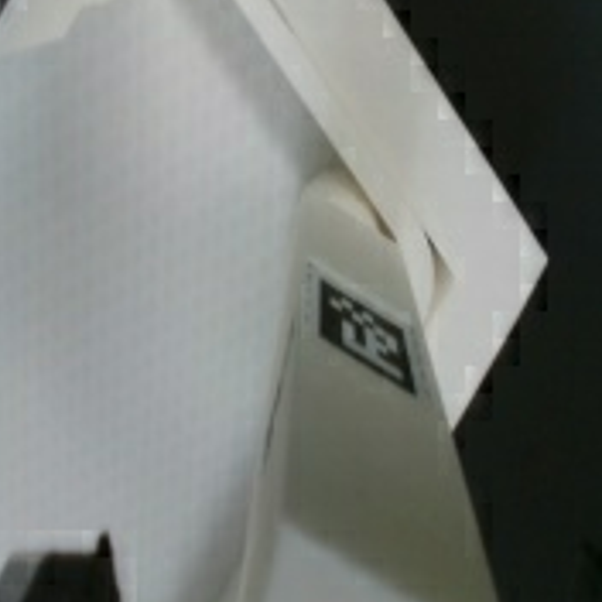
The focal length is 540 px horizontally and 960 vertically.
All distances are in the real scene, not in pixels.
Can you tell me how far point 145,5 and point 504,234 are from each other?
0.410ft

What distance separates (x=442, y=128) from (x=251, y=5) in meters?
0.060

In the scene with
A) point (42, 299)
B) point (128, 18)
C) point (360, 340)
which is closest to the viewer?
point (360, 340)

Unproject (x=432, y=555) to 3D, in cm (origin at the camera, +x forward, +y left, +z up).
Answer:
(7.3, -1.8, -1.9)

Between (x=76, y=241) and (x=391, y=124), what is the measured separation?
0.117 metres

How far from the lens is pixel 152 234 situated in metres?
0.199

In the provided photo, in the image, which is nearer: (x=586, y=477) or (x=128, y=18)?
(x=128, y=18)

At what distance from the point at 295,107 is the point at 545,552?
14.0 cm

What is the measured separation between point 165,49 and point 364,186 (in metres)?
0.074

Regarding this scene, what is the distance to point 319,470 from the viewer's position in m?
0.075

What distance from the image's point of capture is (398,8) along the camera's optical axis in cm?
18.1

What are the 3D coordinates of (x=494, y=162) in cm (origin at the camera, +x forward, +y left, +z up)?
(18.9, -6.8, 2.7)

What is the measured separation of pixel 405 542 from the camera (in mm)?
72

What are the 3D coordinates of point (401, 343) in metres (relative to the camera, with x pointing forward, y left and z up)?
(0.118, -0.022, -0.005)

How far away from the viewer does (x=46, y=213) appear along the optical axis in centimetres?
19.9

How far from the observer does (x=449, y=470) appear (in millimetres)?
90

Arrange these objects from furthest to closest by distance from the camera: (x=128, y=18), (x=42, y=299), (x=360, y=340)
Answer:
(x=42, y=299)
(x=128, y=18)
(x=360, y=340)

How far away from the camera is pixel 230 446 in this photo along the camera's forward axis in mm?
213

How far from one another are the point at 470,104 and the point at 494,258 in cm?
3.6

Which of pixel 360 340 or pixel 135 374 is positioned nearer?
pixel 360 340

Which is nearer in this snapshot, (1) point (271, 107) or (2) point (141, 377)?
(1) point (271, 107)

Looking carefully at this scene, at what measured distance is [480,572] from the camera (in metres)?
0.075

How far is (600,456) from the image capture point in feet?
0.679
